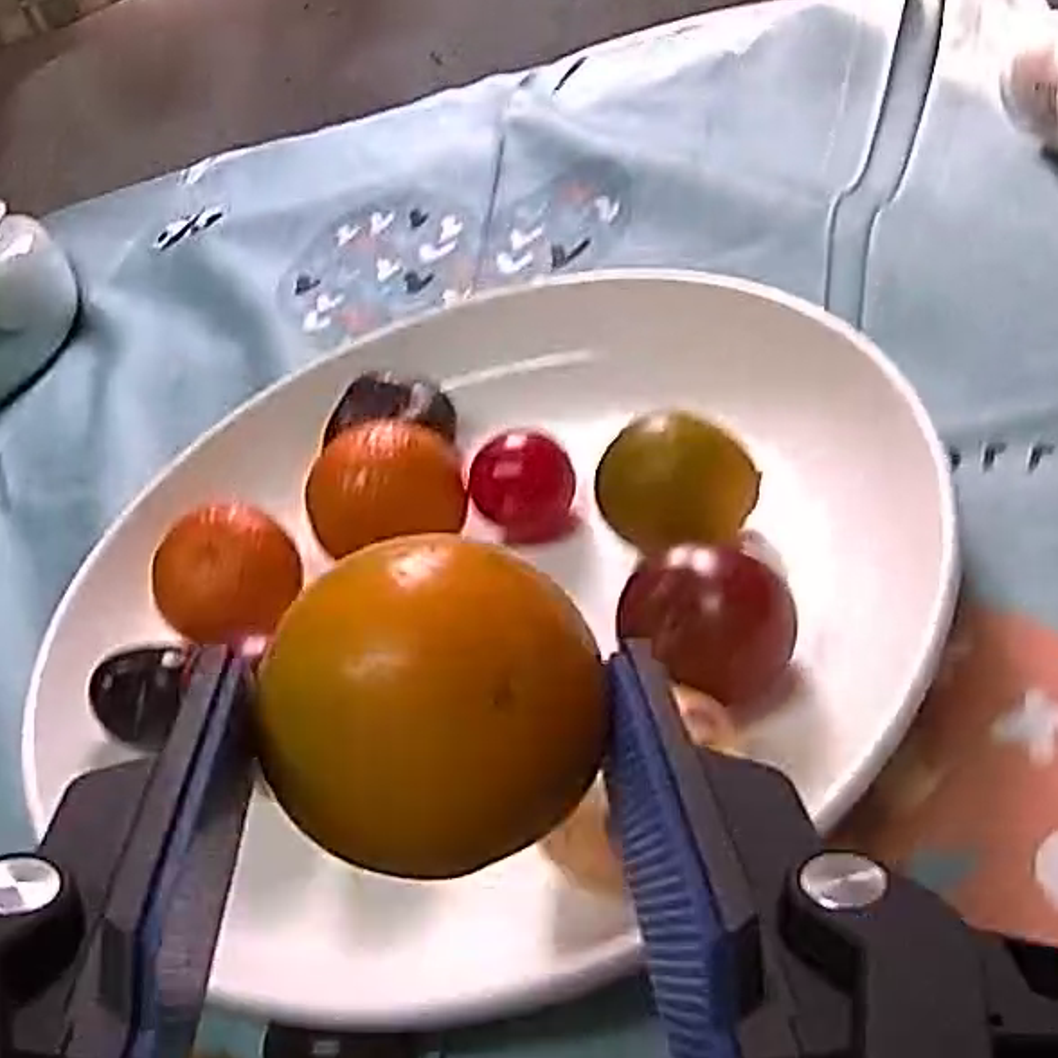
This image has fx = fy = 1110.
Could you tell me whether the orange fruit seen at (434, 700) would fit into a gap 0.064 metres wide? yes
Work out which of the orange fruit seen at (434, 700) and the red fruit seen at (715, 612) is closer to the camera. the orange fruit
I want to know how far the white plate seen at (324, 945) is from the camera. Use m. about 0.228 metres
